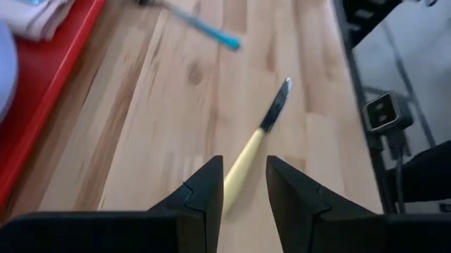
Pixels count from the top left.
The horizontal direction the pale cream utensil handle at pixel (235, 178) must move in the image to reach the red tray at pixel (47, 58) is left.
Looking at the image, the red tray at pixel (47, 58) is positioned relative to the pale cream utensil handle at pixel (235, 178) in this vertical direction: up.
